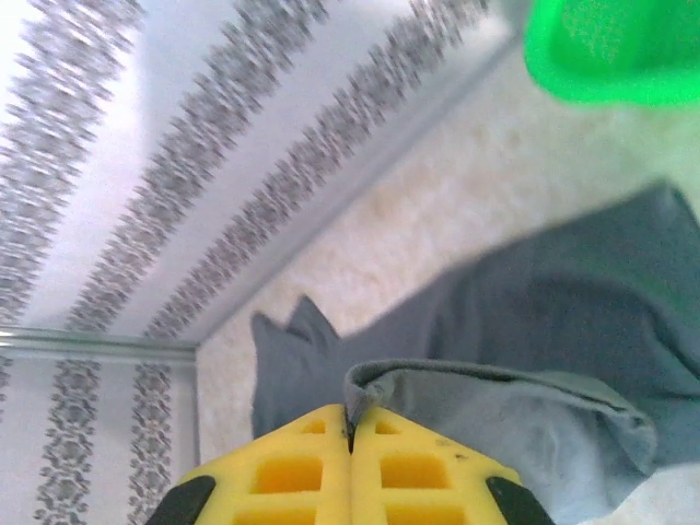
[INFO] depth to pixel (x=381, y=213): 54.0 cm
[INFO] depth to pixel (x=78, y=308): 72.6 cm
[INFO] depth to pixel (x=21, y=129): 43.1 cm
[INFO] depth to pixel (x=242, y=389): 71.6 cm
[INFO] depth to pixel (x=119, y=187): 52.2 cm
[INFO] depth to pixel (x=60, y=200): 51.9 cm
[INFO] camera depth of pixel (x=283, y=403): 61.9 cm
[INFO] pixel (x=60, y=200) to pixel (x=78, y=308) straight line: 28.0 cm
